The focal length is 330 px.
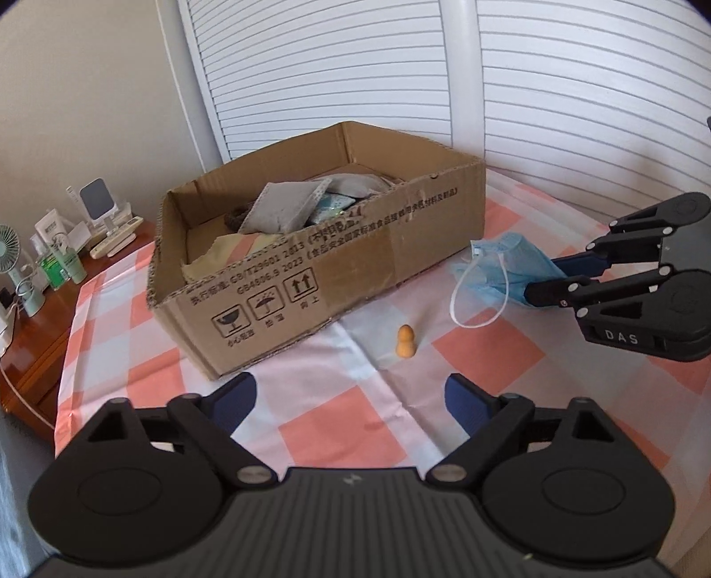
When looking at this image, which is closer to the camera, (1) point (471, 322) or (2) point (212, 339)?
(2) point (212, 339)

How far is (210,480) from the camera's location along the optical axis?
0.178 feet

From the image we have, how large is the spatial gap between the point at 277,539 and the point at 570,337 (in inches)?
8.69

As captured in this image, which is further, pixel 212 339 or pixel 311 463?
pixel 212 339

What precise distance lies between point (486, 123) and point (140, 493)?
50.0cm

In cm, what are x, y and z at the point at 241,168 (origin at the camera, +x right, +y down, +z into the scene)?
(-13.7, -16.2, 37.1)

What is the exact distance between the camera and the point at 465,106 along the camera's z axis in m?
0.39

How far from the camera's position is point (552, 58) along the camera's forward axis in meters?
0.27

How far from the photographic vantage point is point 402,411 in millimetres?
181

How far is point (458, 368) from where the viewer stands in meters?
0.20

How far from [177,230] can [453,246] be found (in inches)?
11.08

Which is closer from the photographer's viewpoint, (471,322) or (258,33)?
(471,322)

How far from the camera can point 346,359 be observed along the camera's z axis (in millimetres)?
216

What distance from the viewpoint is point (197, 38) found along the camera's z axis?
2.047ft

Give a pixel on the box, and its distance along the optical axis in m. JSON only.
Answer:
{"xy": [311, 275], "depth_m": 0.204}

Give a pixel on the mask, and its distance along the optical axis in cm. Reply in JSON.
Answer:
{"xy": [510, 266], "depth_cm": 19.6}

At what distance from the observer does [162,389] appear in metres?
0.22

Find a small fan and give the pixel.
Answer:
(12,266)

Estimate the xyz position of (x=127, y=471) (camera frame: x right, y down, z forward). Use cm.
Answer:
(-4.6, 3.5, 4.9)

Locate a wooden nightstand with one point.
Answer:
[40,319]

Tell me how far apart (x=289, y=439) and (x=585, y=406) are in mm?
156
